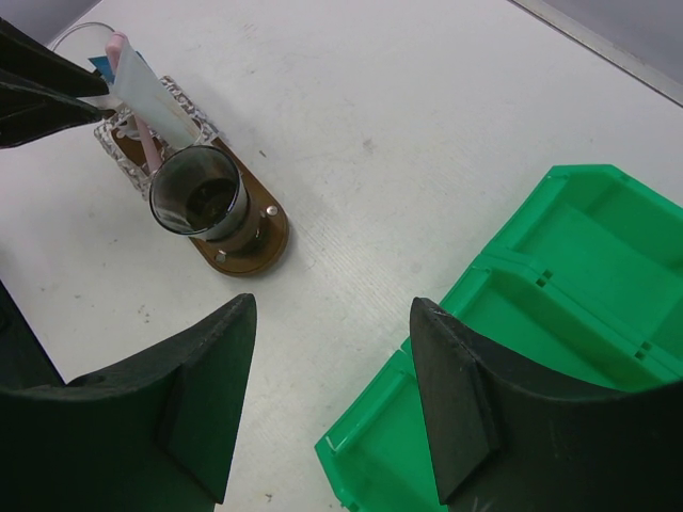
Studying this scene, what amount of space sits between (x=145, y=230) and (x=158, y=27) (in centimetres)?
31.3

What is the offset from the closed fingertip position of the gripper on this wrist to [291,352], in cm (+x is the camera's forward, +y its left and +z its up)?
(29.3, 4.7, -8.4)

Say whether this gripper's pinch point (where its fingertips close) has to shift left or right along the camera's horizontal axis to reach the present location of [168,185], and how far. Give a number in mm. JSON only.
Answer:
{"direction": "left", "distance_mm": 151}

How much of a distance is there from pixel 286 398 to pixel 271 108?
34.9 cm

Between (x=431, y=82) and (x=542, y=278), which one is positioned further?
(x=431, y=82)

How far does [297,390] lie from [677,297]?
37.9 centimetres

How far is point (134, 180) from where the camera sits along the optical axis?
1.317 feet

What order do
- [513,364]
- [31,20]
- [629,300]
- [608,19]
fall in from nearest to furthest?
1. [513,364]
2. [629,300]
3. [608,19]
4. [31,20]

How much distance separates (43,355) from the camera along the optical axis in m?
0.485

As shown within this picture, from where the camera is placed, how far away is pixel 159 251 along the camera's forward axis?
1.636 feet

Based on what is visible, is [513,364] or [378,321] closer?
[513,364]

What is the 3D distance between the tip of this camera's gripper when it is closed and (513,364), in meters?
0.074

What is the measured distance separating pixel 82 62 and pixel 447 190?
0.551m

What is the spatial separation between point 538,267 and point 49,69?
0.431 metres

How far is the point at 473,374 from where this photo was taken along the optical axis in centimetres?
8.3

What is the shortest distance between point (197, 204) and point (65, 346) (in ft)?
0.825

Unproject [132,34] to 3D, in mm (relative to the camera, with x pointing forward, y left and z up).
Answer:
(603, 299, 319)

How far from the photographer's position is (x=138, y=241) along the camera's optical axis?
0.507 m

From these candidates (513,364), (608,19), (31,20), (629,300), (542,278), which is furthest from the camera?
(31,20)

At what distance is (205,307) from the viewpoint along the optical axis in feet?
1.543

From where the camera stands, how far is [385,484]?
381 millimetres

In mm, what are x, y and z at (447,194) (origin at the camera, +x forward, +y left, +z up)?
(463, -119, 66)

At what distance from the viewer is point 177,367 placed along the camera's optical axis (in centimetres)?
8.2

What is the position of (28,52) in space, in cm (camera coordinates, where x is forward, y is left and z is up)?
(32.3, 24.2, 15.7)

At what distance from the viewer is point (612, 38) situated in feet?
1.611

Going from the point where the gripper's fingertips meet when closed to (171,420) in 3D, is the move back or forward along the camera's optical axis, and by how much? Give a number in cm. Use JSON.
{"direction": "back", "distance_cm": 7.3}

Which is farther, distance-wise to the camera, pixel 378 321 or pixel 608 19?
pixel 608 19
